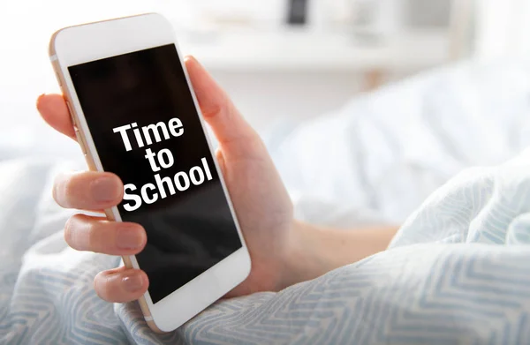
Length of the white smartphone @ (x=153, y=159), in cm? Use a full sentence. The longest measurement of the white smartphone @ (x=153, y=159) is around 13.5 cm.
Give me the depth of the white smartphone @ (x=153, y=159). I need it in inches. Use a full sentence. The white smartphone @ (x=153, y=159) has a depth from the camera of 14.1 in.
